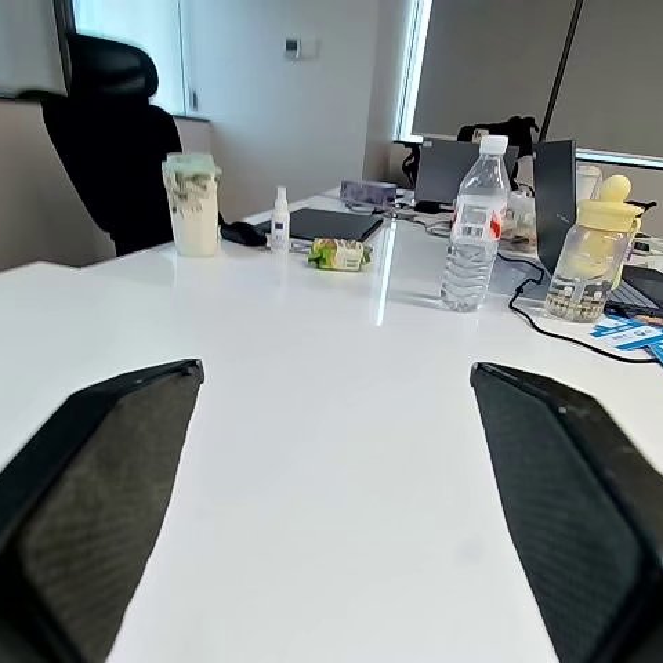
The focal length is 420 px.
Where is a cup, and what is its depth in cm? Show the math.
Location: (191, 205)
Edges: (191, 154), (191, 256)
Size in pixels = 256 - 154 = 102 px
True size ≈ 15.5 cm
Distance = focal length × true size / size in pixels = 420 × 15.5 / 102 = 63.8 cm
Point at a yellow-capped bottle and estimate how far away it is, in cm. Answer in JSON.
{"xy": [589, 254], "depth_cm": 55.8}
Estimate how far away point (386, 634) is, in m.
0.198
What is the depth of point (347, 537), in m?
0.245
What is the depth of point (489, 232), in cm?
53.4
